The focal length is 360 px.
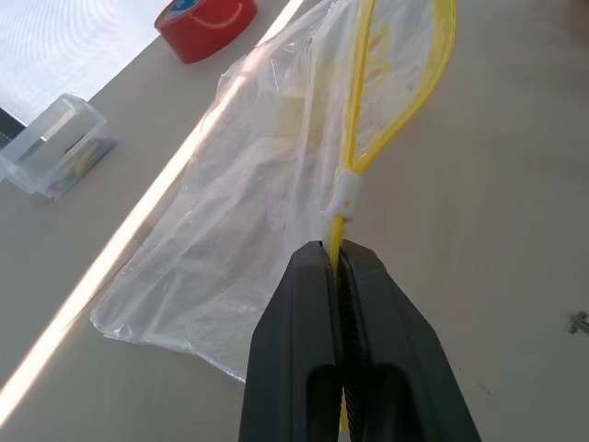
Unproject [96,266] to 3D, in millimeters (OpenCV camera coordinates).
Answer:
(-139, 31, 256)

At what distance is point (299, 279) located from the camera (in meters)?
0.076

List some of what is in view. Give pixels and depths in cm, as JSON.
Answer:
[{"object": "small white slider", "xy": [347, 192], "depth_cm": 9.1}]

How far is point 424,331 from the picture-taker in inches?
2.60

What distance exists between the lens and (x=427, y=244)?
133 millimetres

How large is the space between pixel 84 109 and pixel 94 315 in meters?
0.260

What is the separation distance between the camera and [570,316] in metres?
0.098

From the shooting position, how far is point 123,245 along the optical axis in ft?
0.835

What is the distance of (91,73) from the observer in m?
0.745

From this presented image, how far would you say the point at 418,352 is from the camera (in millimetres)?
63

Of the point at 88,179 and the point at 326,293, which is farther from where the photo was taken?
the point at 88,179

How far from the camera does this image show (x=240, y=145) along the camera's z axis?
239mm

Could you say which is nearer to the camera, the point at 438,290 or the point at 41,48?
the point at 438,290

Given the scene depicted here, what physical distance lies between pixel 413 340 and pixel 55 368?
22.0 centimetres

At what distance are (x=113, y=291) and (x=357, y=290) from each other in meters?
0.195

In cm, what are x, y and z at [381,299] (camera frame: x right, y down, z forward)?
(1.7, 1.5, 7.0)

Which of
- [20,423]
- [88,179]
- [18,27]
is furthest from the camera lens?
[18,27]

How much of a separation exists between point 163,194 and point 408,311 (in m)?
0.236
